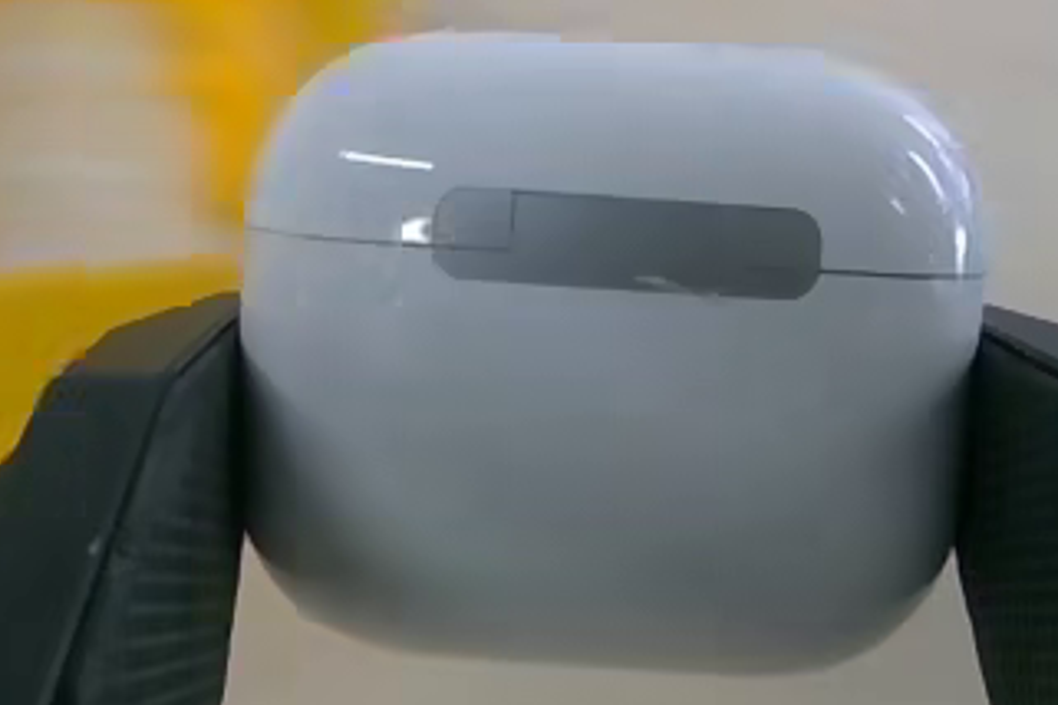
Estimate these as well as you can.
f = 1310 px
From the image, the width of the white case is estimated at 0.05 m.
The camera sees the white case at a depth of 0.09 m.
